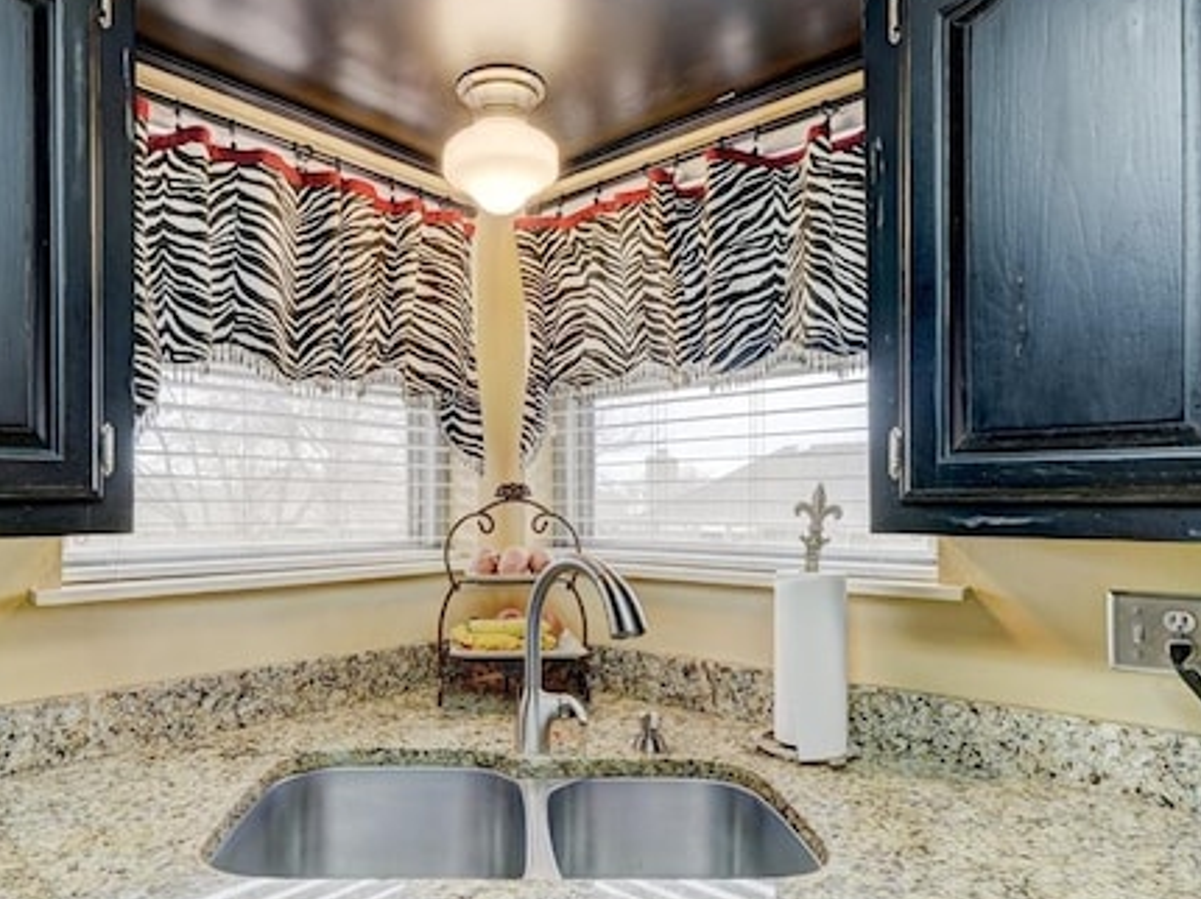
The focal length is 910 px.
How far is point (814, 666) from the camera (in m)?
1.440
